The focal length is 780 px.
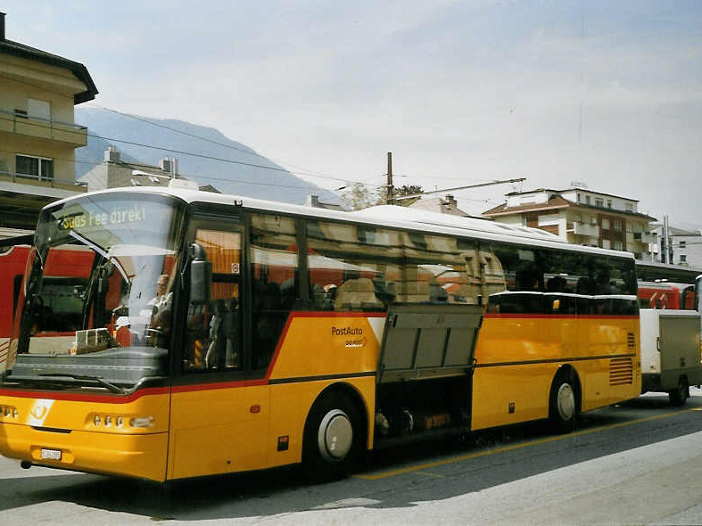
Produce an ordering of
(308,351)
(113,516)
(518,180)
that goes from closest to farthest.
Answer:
(113,516) < (308,351) < (518,180)

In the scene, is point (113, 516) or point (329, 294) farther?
point (329, 294)

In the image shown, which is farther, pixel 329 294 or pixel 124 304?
pixel 329 294

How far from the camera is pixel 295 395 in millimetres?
8051

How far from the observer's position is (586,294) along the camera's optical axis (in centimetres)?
1317

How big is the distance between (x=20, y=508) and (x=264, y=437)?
7.60ft

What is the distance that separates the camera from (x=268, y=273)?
26.0 ft

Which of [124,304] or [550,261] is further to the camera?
[550,261]

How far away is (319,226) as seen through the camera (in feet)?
28.4

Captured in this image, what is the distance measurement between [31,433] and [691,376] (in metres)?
14.4

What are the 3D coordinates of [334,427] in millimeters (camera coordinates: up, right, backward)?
(-1787, -174, -8501)

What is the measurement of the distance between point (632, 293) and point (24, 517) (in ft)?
37.4

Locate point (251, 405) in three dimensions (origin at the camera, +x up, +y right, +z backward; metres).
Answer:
(-1.37, -0.96, -7.56)

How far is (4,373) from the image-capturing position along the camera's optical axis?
7.73 m

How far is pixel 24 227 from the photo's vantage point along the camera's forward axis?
14.5 m

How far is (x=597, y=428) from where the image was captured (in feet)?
43.1

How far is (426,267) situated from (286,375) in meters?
2.75

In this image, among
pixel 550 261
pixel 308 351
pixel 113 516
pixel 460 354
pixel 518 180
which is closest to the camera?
pixel 113 516

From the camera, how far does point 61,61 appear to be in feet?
38.6

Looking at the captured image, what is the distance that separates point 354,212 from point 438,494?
3495 millimetres

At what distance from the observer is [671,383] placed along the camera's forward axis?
16349mm

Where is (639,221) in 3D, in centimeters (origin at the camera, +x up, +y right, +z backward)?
(83, 580, -1571)

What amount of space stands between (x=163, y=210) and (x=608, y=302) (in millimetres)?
9219
